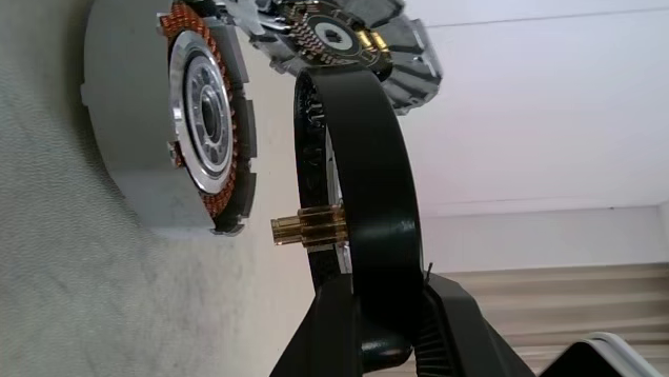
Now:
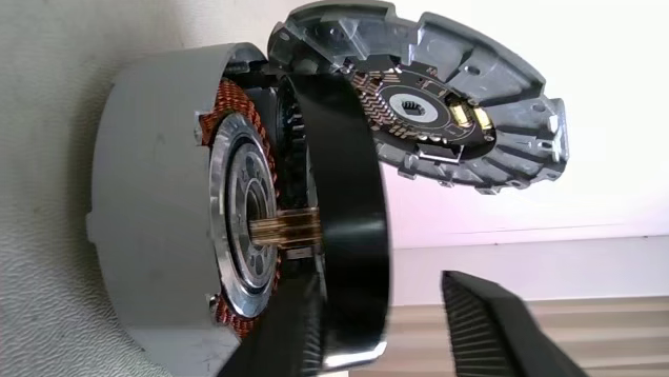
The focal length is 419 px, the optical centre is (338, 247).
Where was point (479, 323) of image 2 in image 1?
on the gripper
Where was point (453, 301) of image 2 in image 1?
on the gripper
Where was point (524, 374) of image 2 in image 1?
on the gripper
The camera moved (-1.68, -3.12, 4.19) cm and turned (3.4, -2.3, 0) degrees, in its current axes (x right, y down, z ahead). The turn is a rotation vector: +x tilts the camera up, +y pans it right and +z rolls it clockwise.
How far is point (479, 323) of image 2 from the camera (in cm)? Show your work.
In image 1: it moves with the camera, so can't triangulate
Depth ≈ 7.8 cm
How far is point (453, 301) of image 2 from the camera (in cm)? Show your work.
In image 1: it moves with the camera, so can't triangulate
Depth ≈ 9.4 cm
